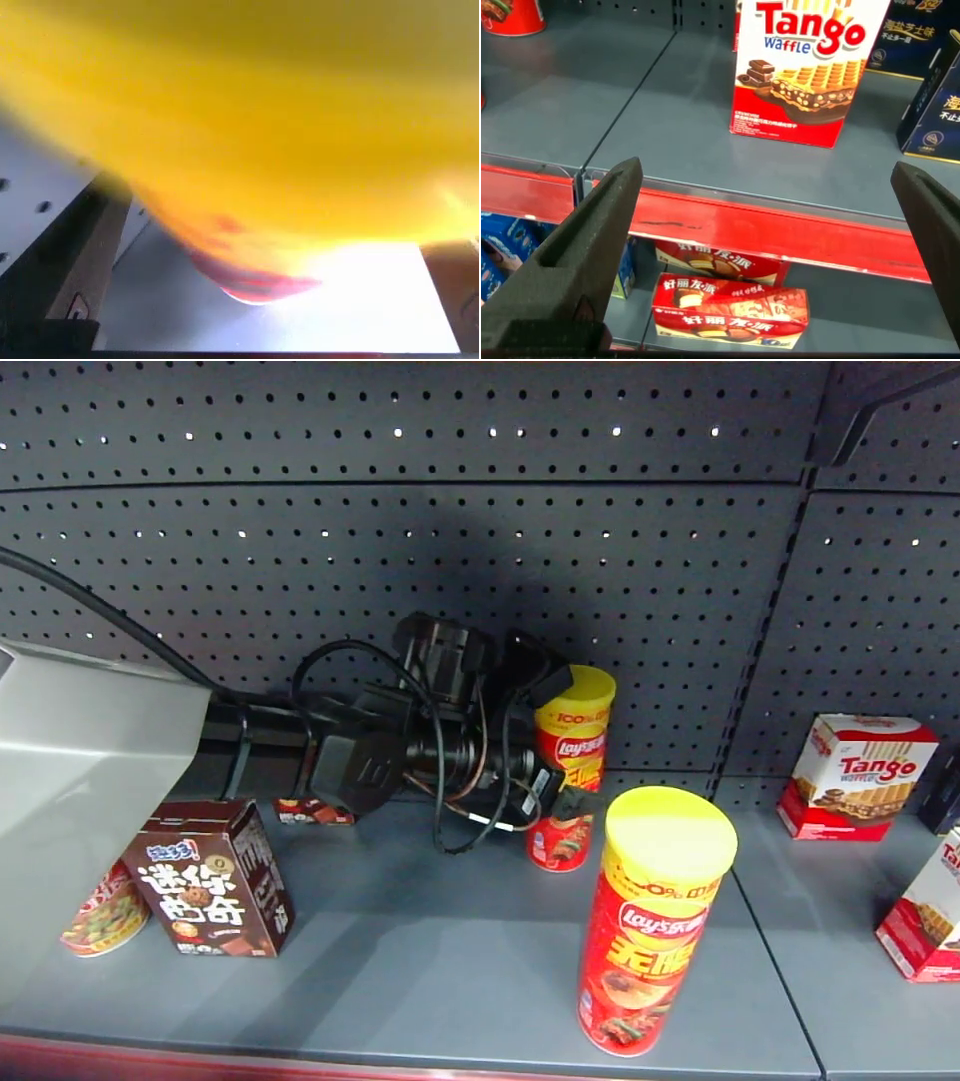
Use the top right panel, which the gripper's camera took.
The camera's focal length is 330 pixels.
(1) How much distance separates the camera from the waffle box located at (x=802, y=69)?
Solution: ~25.6 cm
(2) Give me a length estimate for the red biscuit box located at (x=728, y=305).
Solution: ~24.5 cm
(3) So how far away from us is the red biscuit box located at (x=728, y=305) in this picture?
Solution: ~50.6 cm
